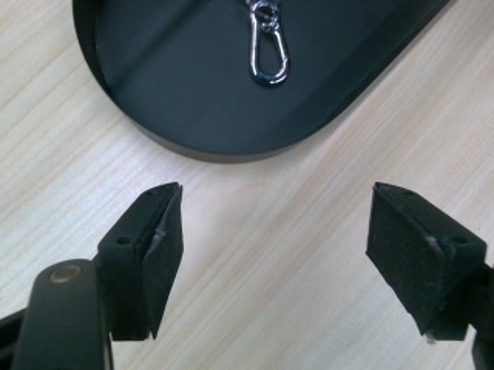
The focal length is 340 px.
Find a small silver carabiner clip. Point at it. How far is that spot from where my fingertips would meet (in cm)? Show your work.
Where the fingertips would meet: at (272, 207), depth ≈ 11.4 cm
Small silver carabiner clip: at (267, 16), depth ≈ 19.8 cm
Ahead = object depth - fingertip depth = 19.8 - 11.4 = 8.4 cm
Right of the fingertips ≈ 0.5 cm
Down from the fingertips ≈ -10.8 cm
Straight-line distance = √(ahead² + right² + down²) = √(8.4² + 0.5² + (-10.8)²) = 13.7 cm
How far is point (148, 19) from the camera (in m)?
0.19
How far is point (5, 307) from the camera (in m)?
0.17
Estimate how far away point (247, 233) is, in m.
0.19
